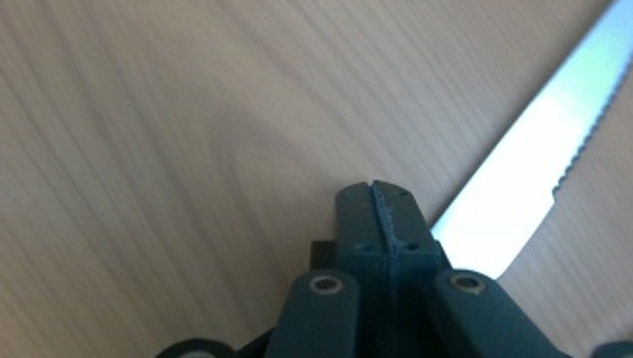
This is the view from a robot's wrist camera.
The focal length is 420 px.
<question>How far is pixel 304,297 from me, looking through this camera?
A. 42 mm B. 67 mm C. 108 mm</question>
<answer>B</answer>
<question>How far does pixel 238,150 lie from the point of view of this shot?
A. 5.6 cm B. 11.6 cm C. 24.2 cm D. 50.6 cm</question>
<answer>B</answer>
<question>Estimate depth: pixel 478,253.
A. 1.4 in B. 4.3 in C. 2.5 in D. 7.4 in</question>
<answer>B</answer>
